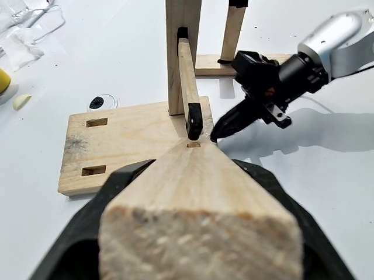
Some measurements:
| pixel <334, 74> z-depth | 20.8 centimeters |
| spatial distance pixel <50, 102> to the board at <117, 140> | 20.2 centimeters |
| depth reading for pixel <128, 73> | 36.9 centimeters |
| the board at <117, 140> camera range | 27.5 centimeters |
